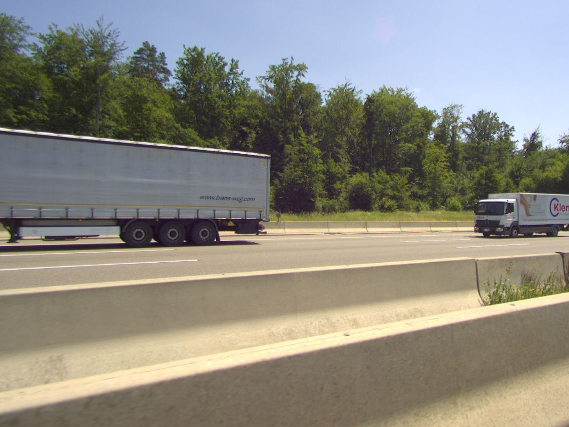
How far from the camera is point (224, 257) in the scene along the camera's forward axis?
12.0 meters

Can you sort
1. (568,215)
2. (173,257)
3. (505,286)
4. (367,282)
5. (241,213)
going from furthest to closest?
(568,215) > (241,213) > (173,257) > (505,286) > (367,282)

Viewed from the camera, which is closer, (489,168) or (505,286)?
(505,286)

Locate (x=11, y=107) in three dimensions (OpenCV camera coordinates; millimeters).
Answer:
(-44867, -16845, 66313)

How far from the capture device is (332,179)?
5956cm

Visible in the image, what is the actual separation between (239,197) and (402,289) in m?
13.2

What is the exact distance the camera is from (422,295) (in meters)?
4.96

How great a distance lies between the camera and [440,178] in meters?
64.3

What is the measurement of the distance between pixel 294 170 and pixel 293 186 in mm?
783

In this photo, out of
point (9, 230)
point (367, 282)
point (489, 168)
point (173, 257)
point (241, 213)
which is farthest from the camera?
point (489, 168)

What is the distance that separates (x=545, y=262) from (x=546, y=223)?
85.1 feet

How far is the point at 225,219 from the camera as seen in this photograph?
57.4 feet

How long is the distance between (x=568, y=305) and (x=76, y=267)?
9.95 metres

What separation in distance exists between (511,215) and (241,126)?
6128 cm

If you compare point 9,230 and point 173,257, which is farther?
point 9,230

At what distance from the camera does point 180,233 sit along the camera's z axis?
16399 mm

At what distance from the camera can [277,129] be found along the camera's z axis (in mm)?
71413

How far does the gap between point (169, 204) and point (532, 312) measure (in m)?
14.9

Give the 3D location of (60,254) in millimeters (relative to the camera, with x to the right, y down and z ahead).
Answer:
(-6978, 1236, 12505)

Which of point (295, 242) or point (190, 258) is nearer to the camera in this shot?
point (190, 258)

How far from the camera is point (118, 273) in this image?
8.97 metres

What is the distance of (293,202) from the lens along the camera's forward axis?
61.5 feet

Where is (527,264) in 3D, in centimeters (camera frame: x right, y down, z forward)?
(398, 80, 610)
